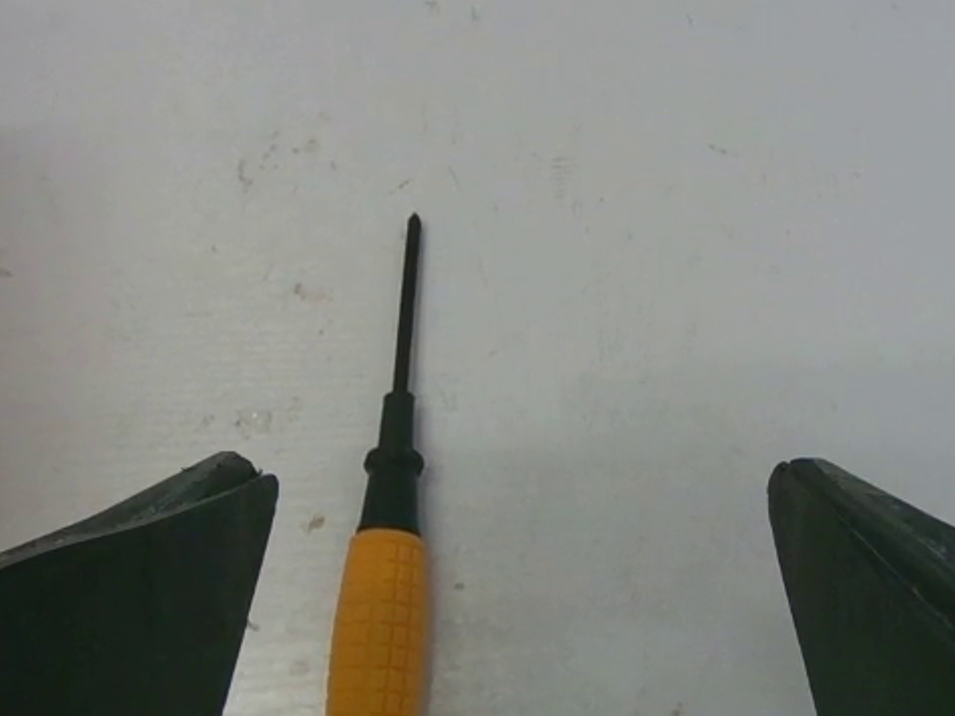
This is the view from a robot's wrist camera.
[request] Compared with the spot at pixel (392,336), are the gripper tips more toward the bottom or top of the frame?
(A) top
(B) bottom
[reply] B
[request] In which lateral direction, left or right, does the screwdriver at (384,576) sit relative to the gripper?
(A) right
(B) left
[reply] B
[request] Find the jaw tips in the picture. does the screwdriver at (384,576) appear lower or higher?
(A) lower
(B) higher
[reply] A
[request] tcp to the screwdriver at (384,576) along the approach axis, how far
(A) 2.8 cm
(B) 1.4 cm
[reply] B
